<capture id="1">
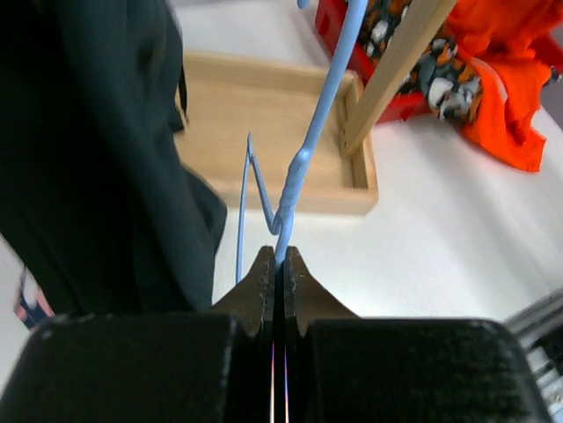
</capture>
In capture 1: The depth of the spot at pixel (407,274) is 18.7 inches.
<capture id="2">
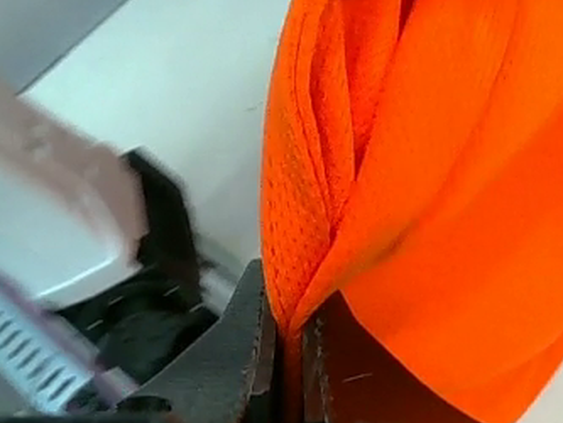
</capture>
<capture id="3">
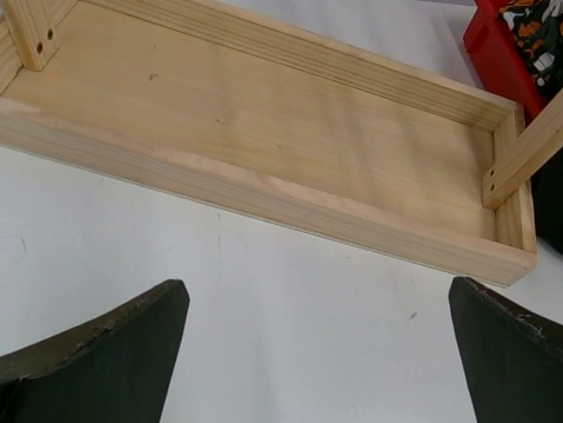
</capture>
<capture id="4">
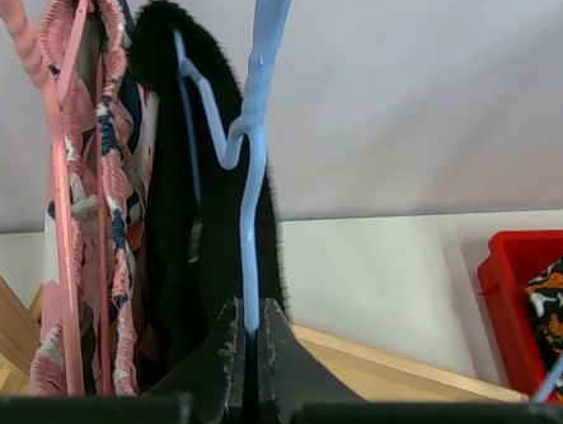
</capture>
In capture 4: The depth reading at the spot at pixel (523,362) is 22.3 inches.
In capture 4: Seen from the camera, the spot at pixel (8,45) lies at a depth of 15.6 inches.
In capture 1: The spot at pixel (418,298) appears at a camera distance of 18.2 inches.
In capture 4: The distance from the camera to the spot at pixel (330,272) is 25.5 inches.
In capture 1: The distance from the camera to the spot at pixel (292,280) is 4.0 inches.
